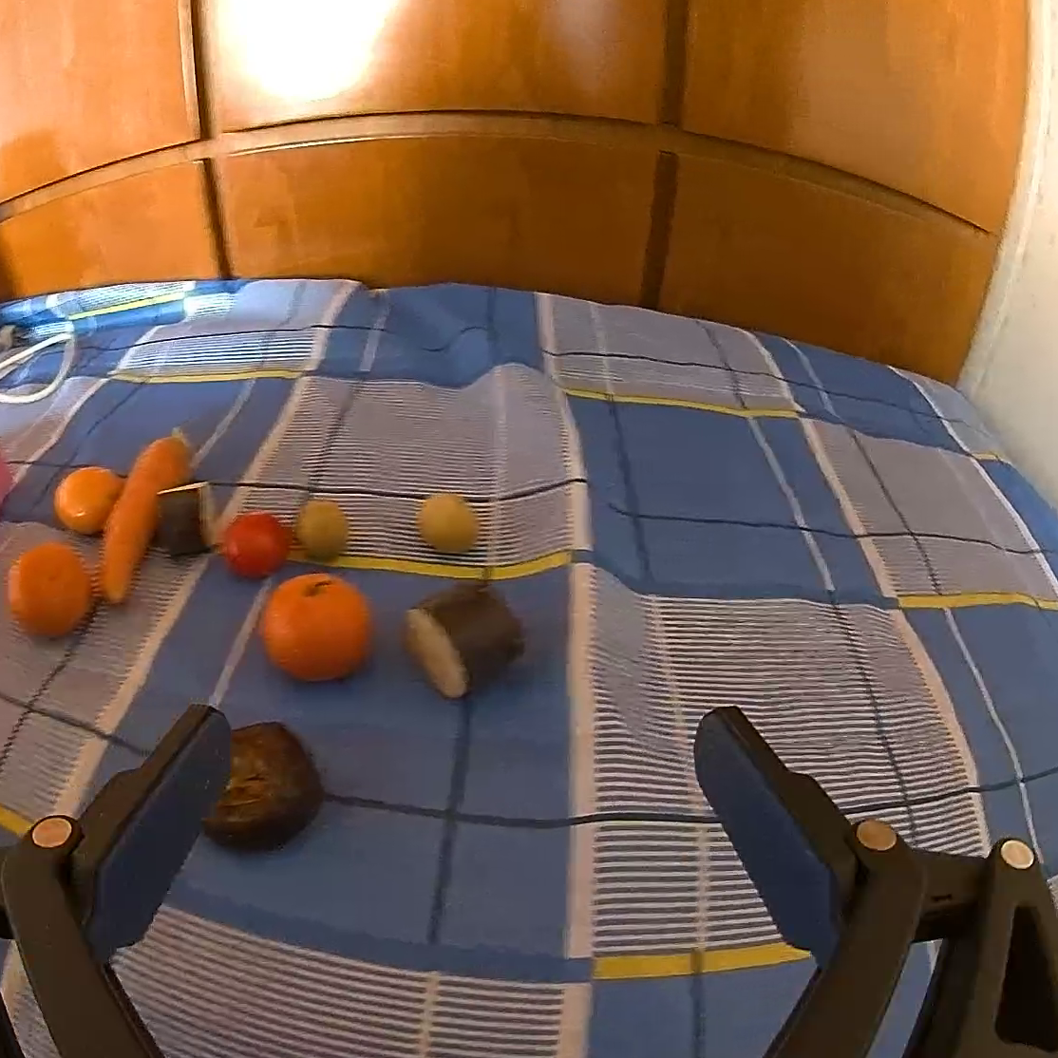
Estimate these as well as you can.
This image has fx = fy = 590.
What is the depth value of the carrot? A rough figure will do. 27 cm.
What is the depth value of the red tomato? A rough figure will do. 24 cm.
Can I get the width of the red tomato? A rough figure will do. That'd be about 3 cm.
